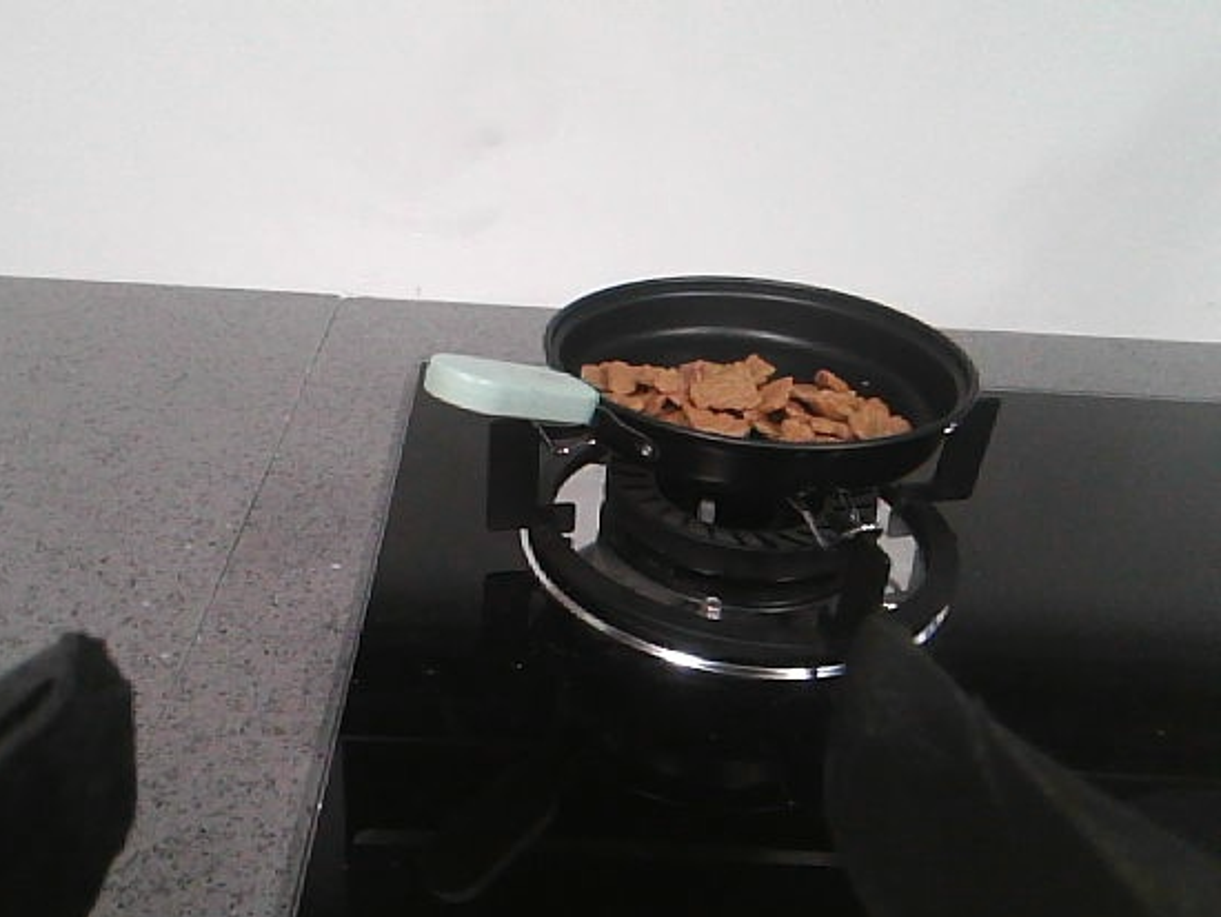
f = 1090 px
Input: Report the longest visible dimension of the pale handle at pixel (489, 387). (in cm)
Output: Around 5.8 cm
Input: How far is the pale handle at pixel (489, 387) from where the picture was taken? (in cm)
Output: Around 32.8 cm
